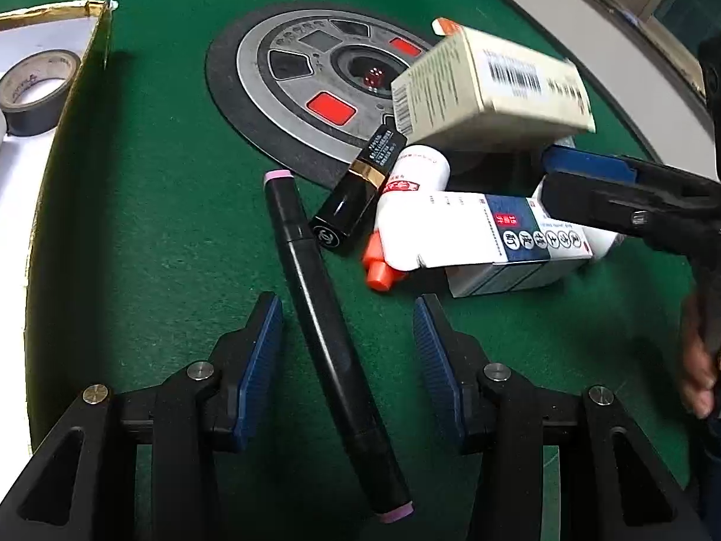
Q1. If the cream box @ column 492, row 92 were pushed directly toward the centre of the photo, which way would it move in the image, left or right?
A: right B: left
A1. B

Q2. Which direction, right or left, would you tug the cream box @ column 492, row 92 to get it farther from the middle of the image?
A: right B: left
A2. A

